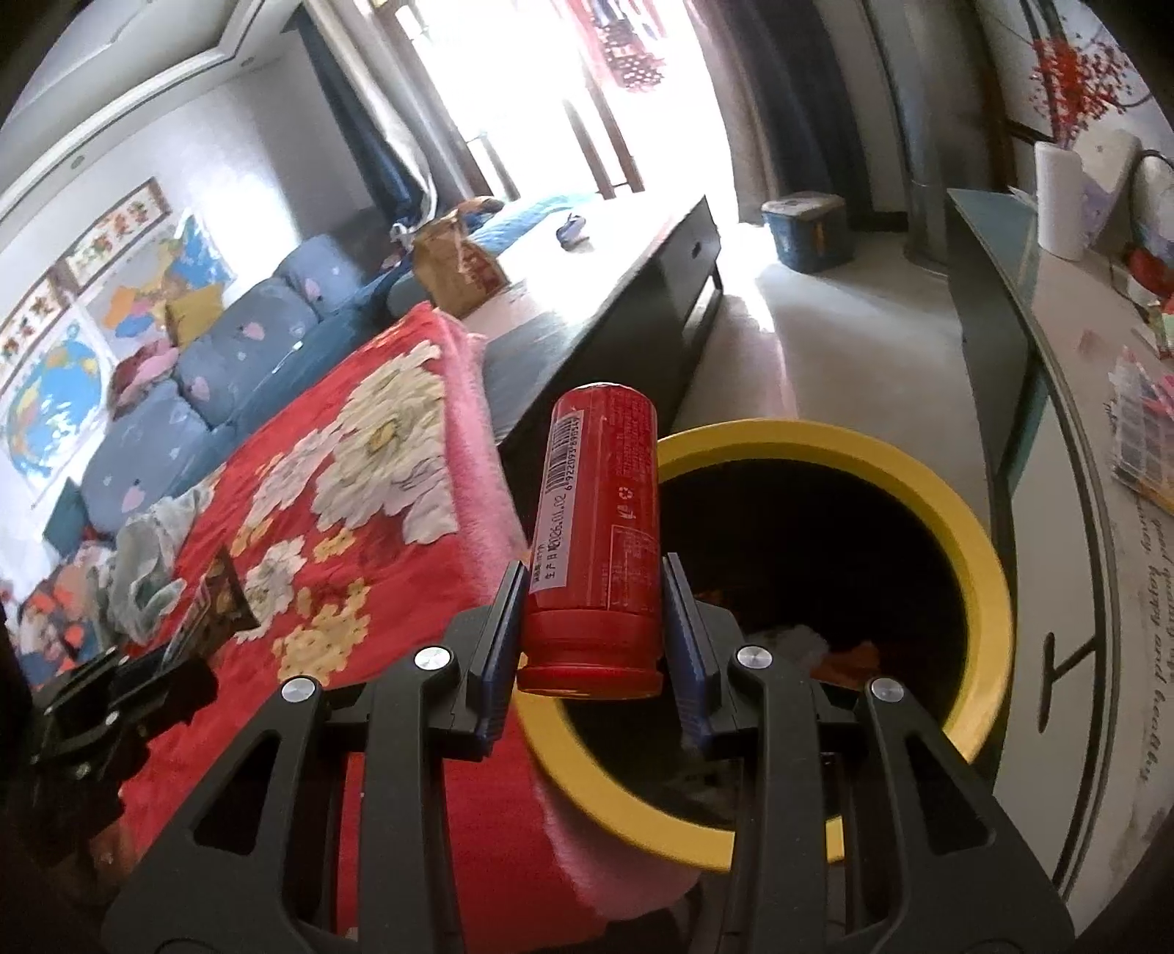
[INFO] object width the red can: 3.1 centimeters.
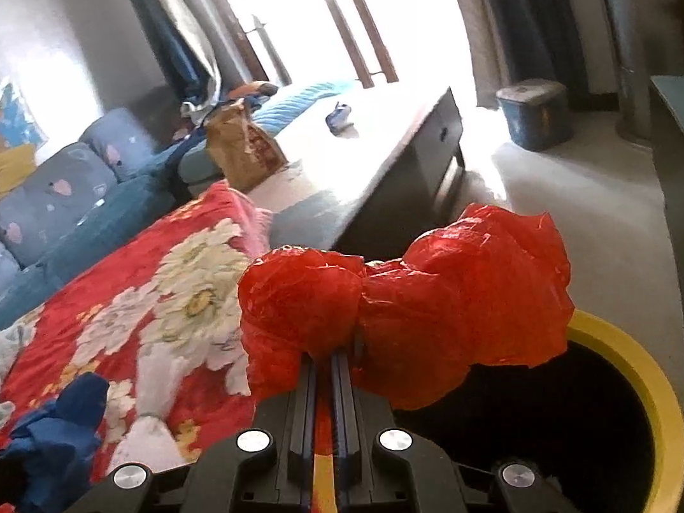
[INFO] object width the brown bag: 16.8 centimeters.
